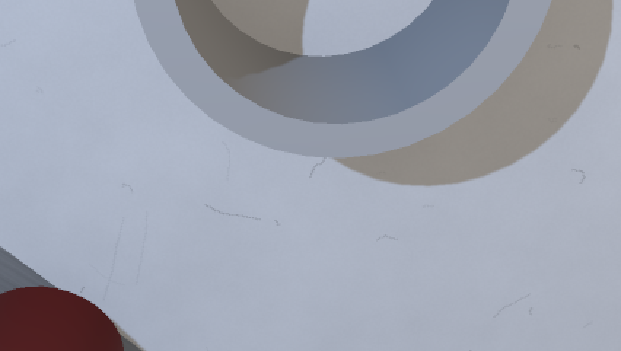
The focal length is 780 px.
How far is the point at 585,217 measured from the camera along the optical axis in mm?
261

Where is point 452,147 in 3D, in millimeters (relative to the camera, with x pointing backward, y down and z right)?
(-245, -9, 44)

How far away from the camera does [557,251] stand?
0.873 ft

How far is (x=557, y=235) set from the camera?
26.3cm

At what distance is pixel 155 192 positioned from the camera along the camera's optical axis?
9.68 inches

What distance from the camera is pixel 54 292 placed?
0.259 meters

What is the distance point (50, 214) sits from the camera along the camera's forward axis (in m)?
0.247

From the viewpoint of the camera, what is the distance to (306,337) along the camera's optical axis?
0.909 ft

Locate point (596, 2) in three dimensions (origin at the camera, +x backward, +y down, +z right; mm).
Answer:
(-226, -50, 81)

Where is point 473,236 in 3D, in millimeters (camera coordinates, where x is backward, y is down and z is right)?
(-261, 20, 52)

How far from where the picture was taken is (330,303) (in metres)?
0.271

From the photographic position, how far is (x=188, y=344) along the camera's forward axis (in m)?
0.275
